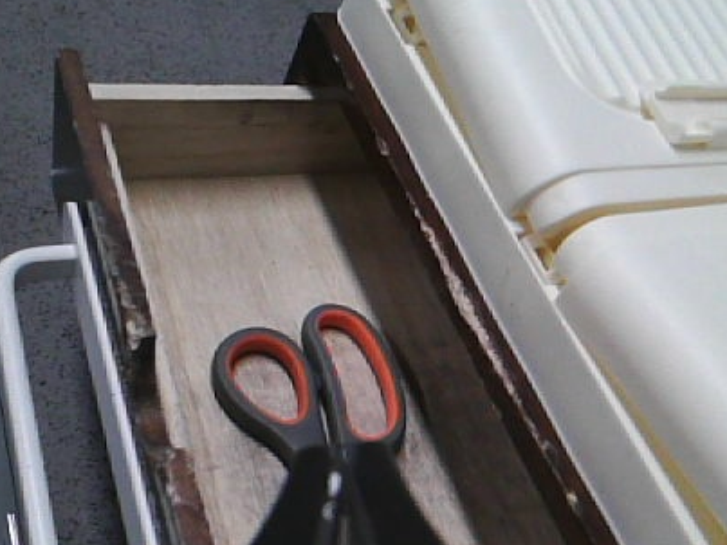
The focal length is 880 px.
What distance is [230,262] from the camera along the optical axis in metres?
0.388

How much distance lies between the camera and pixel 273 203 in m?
0.418

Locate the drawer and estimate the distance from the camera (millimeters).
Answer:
(285, 325), 377 millimeters

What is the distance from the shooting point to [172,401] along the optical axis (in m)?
0.296

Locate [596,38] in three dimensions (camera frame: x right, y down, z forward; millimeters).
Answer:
(85, -85, 325)

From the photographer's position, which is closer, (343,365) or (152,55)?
(343,365)

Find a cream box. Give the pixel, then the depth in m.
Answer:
[662,181], 0.293 m

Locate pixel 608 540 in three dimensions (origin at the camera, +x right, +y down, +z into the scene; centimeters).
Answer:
(7.2, 7.9, 26.3)

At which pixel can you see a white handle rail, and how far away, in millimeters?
(33, 471), 267 millimeters

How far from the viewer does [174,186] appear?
40.4 cm

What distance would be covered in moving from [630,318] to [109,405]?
0.543 ft

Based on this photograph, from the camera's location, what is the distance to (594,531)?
0.867 ft

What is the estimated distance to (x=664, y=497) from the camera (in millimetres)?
245

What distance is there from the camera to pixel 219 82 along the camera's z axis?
2.134 feet

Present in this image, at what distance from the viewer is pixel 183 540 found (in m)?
0.239

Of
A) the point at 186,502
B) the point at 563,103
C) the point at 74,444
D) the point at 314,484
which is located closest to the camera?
the point at 314,484

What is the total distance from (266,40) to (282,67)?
0.105 feet

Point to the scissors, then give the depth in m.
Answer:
(311, 383), 0.346 m

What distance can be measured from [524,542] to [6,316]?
0.210 meters

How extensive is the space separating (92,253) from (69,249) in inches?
0.62

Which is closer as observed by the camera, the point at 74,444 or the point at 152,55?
the point at 74,444
